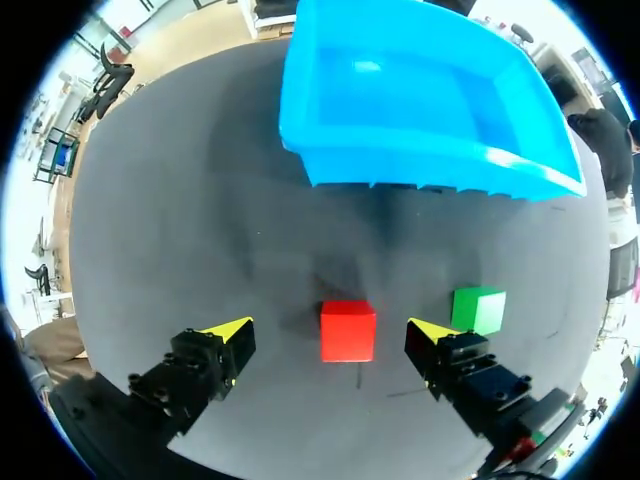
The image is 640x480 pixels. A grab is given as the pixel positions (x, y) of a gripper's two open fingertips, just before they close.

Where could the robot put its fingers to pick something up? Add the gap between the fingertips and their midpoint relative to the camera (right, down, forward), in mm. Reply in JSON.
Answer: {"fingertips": [[305, 325], [384, 324]], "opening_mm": 51, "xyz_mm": [10, 51, 125]}

